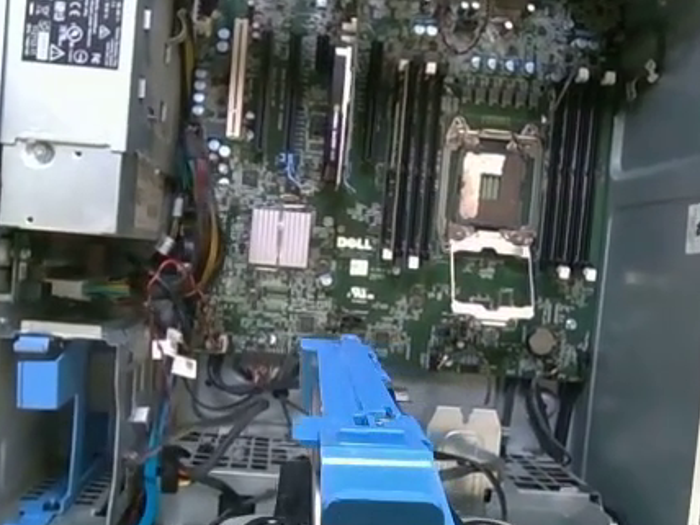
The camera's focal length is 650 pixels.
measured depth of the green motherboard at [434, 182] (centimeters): 50.3
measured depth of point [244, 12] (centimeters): 49.0
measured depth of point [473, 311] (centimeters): 49.6
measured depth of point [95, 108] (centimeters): 33.6
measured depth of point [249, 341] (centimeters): 49.4
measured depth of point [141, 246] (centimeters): 46.6
